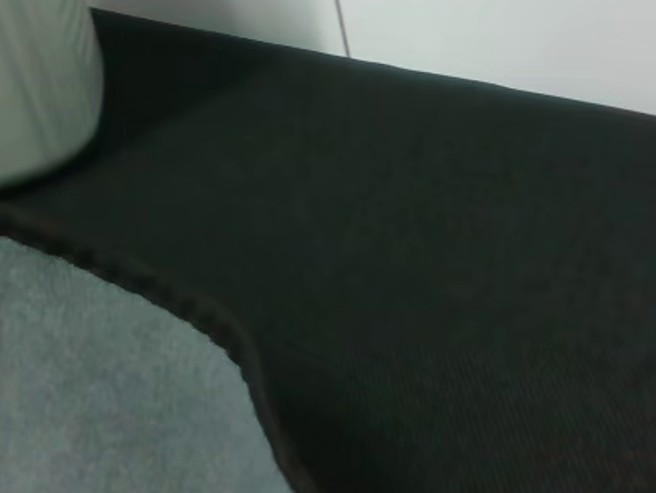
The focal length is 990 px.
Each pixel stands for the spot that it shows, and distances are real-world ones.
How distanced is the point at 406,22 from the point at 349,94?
48 mm

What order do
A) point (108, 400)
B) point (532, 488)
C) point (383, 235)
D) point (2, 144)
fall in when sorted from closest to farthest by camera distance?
1. point (532, 488)
2. point (108, 400)
3. point (383, 235)
4. point (2, 144)

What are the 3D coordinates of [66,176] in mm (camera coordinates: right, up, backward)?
(-133, 36, -507)

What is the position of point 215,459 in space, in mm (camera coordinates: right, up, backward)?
(-35, -66, -314)

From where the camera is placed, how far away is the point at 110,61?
637mm

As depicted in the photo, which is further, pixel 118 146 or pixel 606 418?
pixel 118 146

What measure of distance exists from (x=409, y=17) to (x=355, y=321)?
0.702 ft

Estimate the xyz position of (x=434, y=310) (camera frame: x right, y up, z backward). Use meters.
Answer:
(0.039, -0.023, -0.364)

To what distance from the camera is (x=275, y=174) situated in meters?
0.471

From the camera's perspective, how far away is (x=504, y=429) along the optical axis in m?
0.309

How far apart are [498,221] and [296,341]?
100 mm

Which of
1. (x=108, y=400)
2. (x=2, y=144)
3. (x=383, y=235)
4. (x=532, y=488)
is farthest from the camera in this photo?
(x=2, y=144)

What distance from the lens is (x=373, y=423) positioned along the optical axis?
0.323 metres

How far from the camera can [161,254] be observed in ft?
1.416

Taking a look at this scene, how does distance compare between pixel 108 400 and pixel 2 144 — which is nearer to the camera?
pixel 108 400

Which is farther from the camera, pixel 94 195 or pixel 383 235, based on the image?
pixel 94 195

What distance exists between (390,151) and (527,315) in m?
0.142

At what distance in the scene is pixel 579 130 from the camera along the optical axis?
0.453 meters

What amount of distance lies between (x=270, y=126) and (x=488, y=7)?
126mm

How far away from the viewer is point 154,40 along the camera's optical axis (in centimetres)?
65.7

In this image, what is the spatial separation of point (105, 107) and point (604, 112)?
0.282 metres

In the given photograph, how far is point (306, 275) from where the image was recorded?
0.397 metres

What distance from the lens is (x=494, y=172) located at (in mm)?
436
